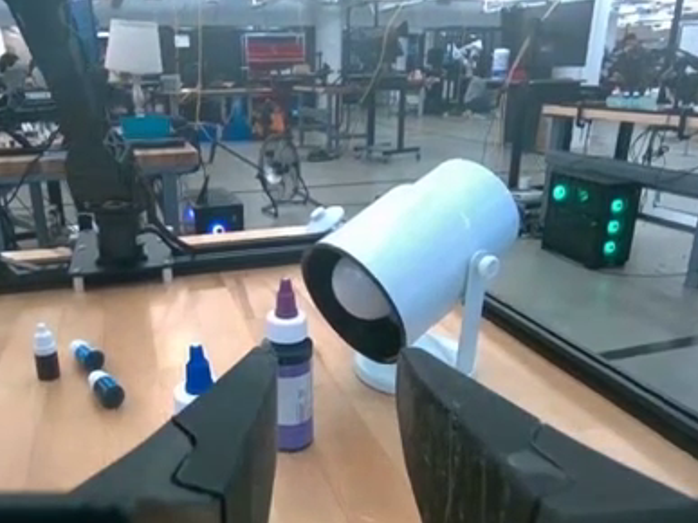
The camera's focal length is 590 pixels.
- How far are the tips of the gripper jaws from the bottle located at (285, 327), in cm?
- Approximately 26.5 cm.
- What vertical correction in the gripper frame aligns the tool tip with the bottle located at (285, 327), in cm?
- Down 10.1 cm.
